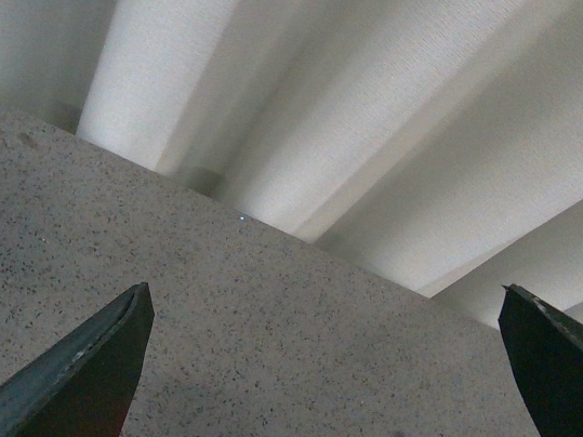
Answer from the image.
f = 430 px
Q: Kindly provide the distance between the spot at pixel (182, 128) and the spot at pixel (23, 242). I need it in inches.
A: 5.4 inches
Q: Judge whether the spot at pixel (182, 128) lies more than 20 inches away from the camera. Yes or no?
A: no
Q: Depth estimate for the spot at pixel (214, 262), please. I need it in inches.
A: 13.0 inches
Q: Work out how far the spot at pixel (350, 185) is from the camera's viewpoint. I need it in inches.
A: 14.0 inches
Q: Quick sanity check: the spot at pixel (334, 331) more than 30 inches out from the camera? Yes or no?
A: no
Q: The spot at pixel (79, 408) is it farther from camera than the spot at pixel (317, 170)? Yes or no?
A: no
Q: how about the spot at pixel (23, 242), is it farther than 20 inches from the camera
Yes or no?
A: no
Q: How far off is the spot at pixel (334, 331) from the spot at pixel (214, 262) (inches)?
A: 4.5 inches
